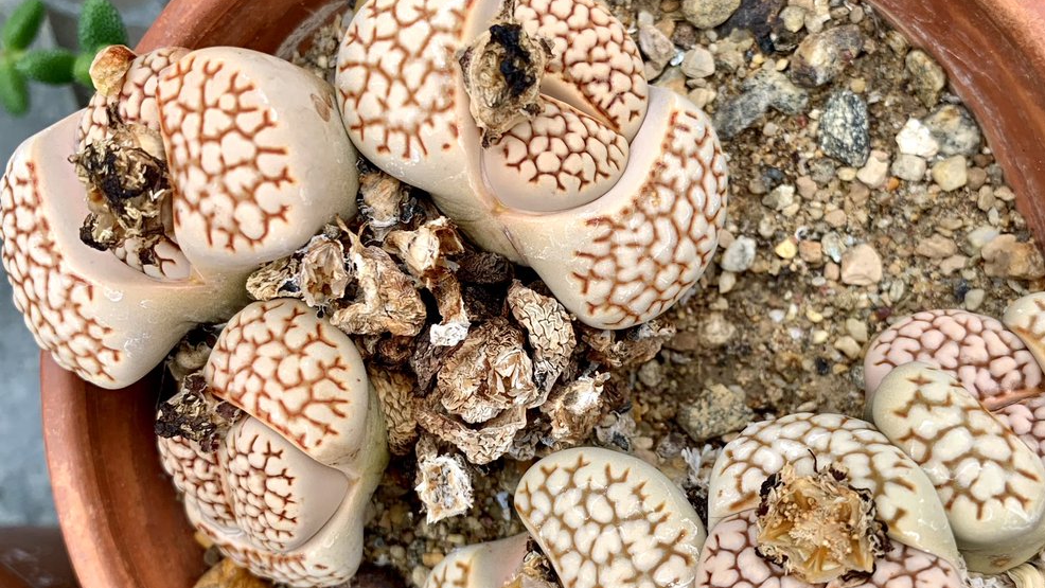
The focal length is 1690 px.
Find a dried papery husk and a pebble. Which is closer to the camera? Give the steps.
Dried papery husk: pixel (819, 523), depth ~ 15.4 cm
Pebble: pixel (759, 101), depth ~ 19.6 cm
Comparison: 15.4 < 19.6
Closer to the camera: dried papery husk
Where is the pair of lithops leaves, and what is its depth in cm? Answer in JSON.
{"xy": [538, 134], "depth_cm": 16.5}
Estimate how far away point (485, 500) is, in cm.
19.9
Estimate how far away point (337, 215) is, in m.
0.17
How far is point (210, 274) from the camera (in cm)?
17.1
